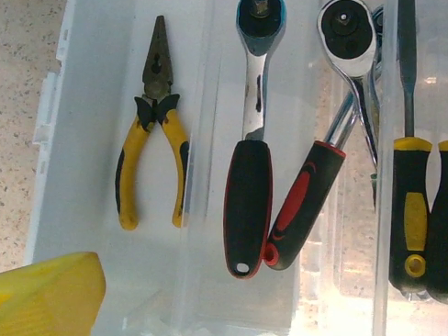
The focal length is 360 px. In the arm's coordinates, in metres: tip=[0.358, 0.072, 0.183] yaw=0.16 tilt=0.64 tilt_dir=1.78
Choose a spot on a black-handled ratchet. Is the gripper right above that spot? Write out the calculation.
Black-handled ratchet: pixel (248, 188)
Going straight down, the gripper lands at: (285, 238)
Offset right in the picture ≈ -0.018 m
Offset up in the picture ≈ 0.024 m
Picture right, in the arm's axes = (cos(yaw), sin(yaw)) = (cos(0.16), sin(0.16)) = (0.987, 0.159)
Picture up, in the arm's axes = (-sin(yaw), cos(yaw)) = (-0.159, 0.987)
Move = offset right * picture right + offset up * picture up = -0.018 * (0.987, 0.159) + 0.024 * (-0.159, 0.987) = (-0.022, 0.021) m
Goal = tip + move = (0.358, 0.072) + (-0.022, 0.021) = (0.336, 0.093) m
Distance to move = sqrt((-0.022)^2 + 0.021^2) = 0.030 m
Lined up (within 0.02 m)? 0.030 >= 0.02, so no
